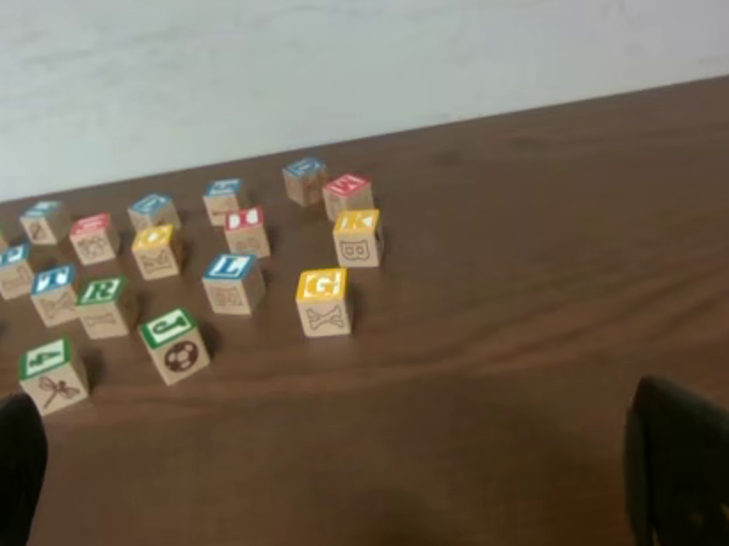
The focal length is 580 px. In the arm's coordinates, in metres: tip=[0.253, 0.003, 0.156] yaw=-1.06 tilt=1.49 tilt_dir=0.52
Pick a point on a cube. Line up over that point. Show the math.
Cube: pixel (173, 340)
Spot straight below the gripper: below the image
Offset right in the image: about -0.116 m
Offset up in the image: about 0.199 m
Image right, in the arm's axes = (cos(yaw), sin(yaw)) = (cos(-1.06), sin(-1.06)) = (0.489, -0.872)
Image up, in the arm's axes = (-sin(yaw), cos(yaw)) = (0.872, 0.489)
Move = offset right * image right + offset up * image up = -0.116 * (0.489, -0.872) + 0.199 * (0.872, 0.489) = (0.117, 0.198) m
New position = tip + move = (0.253, 0.003) + (0.117, 0.198) = (0.370, 0.201) m
Distance to move = sqrt(0.117^2 + 0.198^2) = 0.230 m
Lined up before the move (within 0.02 m)? 0.230 >= 0.02, so no
